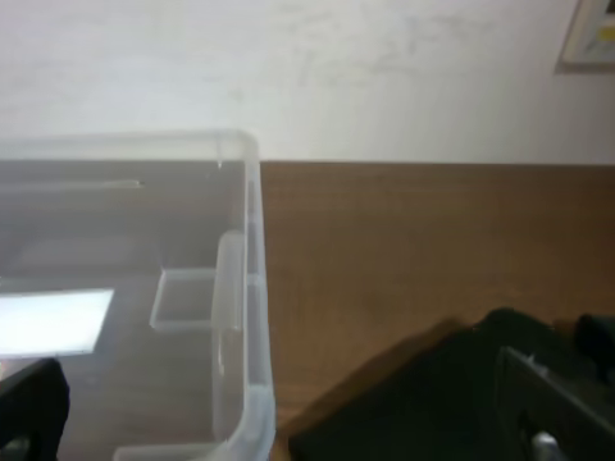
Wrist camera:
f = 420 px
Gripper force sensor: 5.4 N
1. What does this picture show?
It shows a clear plastic container and a dark piece of fabric on a brown wooden surface against a pale wall.
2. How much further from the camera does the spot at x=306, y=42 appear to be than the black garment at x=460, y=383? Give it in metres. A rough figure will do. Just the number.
0.23
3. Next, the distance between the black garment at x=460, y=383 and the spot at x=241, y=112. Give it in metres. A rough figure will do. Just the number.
0.45
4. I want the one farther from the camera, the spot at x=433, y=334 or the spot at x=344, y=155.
spot at x=344, y=155
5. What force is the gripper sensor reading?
The gripper force sensor reads 5.4 N.
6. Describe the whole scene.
A clear plastic container sits on the left of a brown wooden surface, with a bright reflection showing in it. A dark piece of fabric lies at the lower right, and a pale wall is behind the surface. Dark gripper parts show at the bottom corners.
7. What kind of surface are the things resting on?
A brown wooden surface
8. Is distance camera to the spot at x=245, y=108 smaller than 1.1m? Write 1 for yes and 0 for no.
1
